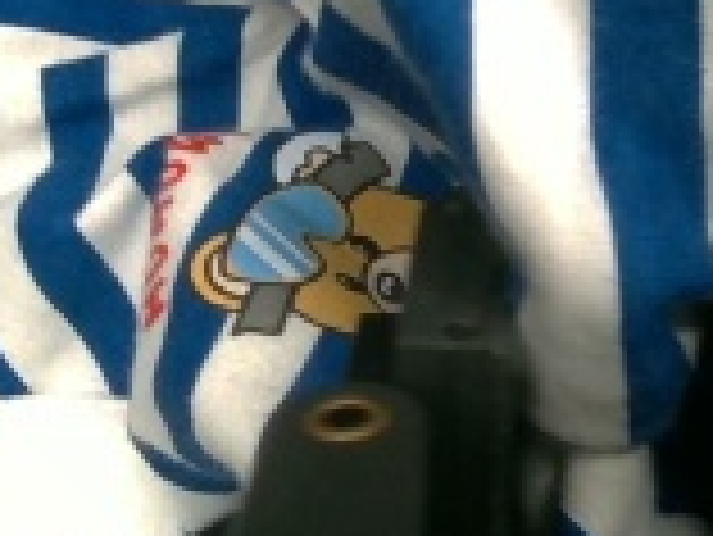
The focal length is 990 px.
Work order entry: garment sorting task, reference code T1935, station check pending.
How much extra distance from the camera does the surface at (24, 156) have compared with the surface at (11, 429)? Round it. Write numbers in words. two centimetres
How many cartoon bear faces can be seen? There is one cartoon bear face.
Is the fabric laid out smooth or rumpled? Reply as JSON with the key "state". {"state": "rumpled"}
What distance is the surface at (333, 297) from the camera at? Round it. Write numbers in words. twelve centimetres
The blue-and-white striped garment @ (592, 20) is how far from the camera? Round it. Write numbers in words. eight centimetres
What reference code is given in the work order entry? The reference code is T1935.
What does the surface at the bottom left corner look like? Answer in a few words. A plain, bright white surface
